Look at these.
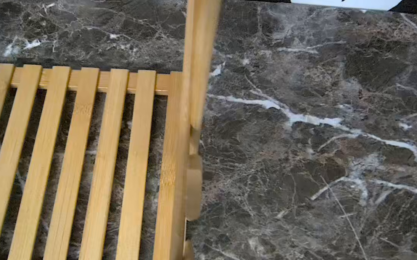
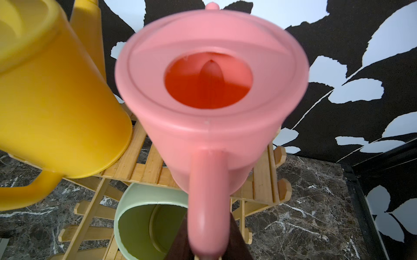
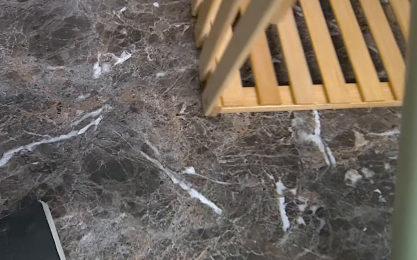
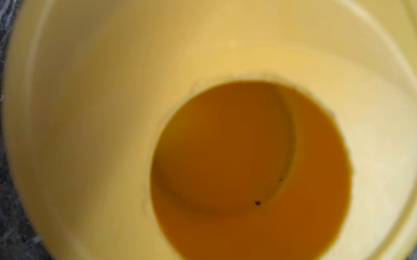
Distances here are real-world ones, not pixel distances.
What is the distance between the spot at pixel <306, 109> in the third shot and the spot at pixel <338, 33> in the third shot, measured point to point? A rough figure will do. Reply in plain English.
Best guess: 90 millimetres.
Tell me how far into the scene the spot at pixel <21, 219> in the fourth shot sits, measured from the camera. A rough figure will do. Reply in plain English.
Its depth is about 175 millimetres.
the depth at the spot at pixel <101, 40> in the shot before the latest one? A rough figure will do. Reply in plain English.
About 290 millimetres.
